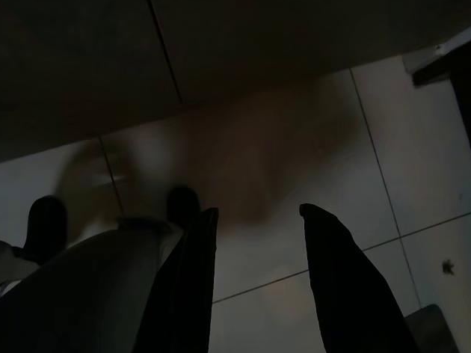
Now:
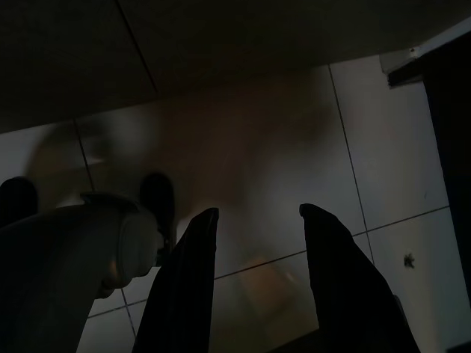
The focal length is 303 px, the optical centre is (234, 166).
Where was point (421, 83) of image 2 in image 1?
[448, 81]
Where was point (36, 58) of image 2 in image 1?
[70, 78]
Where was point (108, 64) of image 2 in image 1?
[137, 80]
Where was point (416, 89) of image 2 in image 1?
[443, 87]
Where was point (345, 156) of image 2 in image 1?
[372, 160]
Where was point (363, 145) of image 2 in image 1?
[391, 148]
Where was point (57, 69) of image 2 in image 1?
[89, 88]
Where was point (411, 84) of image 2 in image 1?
[437, 83]
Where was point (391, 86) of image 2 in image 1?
[416, 86]
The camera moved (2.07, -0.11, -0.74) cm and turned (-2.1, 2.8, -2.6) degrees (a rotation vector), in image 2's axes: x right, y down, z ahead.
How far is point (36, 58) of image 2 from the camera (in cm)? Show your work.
Same point in image 1: (70, 78)
Lens distortion: small
Without the rotation = (70, 78) rotated by (2.1, -2.8, 2.6) degrees = (53, 55)
Disparity in x = 53 - 36 = 17 px
Pixels from centre = 53 - 234 = -181 px
Depth = (focal length × move right - pixels from centre × move ahead) / disparity = (303 × 2.07 - (-181) × (-0.74)) / 17 = (627.21 - 133.94) / 17 = 493.27 / 17 = 29.0 cm
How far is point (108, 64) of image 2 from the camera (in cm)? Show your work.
Same point in image 1: (137, 80)
Lens distortion: small
Without the rotation = (137, 80) rotated by (2.1, -2.8, 2.6) degrees = (124, 61)
Disparity in x = 124 - 108 = 16 px
Pixels from centre = 124 - 234 = -110 px
Depth = (focal length × move right - pixels from centre × move ahead) / disparity = (303 × 2.07 - (-110) × (-0.74)) / 16 = (627.21 - 81.4) / 16 = 545.81 / 16 = 34.1 cm
